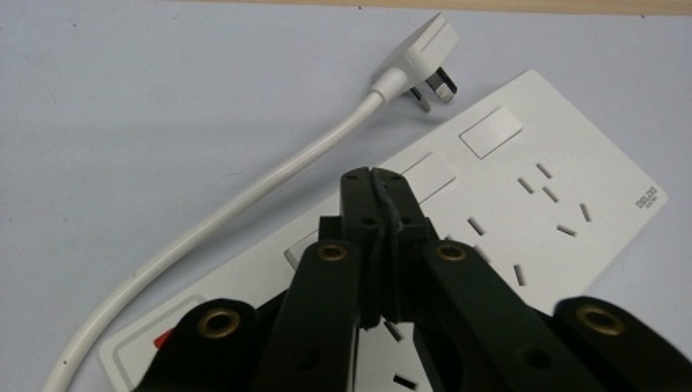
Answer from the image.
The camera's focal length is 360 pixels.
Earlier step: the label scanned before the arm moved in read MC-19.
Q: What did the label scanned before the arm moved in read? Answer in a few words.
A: It read MC-19
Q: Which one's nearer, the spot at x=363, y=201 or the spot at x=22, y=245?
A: The spot at x=363, y=201
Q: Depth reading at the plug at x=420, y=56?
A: 15.5 cm
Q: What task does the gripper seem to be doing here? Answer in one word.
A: Grasping
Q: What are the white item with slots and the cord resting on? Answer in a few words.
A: A pale, flat surface
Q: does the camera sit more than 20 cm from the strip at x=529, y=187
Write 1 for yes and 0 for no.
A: 0
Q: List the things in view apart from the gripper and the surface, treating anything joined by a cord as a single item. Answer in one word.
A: Extension-lead
